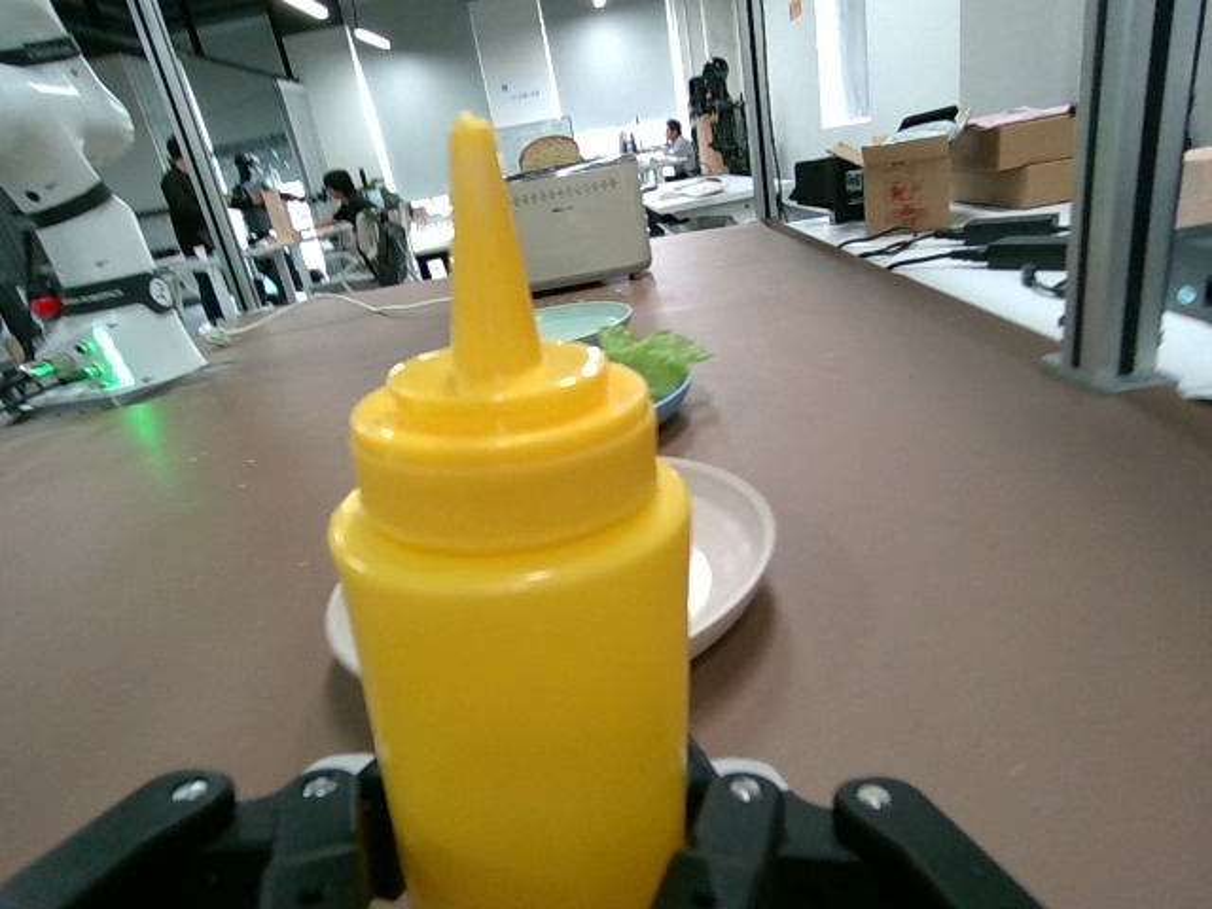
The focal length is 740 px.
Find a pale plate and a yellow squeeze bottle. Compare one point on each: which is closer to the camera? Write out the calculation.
Pale plate: pixel (733, 519), depth ≈ 34.7 cm
Yellow squeeze bottle: pixel (512, 531), depth ≈ 8.1 cm
Depths: 8.1 < 34.7
Answer: yellow squeeze bottle
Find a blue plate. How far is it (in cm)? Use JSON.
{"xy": [671, 402], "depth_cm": 50.6}
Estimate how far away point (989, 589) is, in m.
0.29
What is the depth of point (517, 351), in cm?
8.5
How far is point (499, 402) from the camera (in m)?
0.08
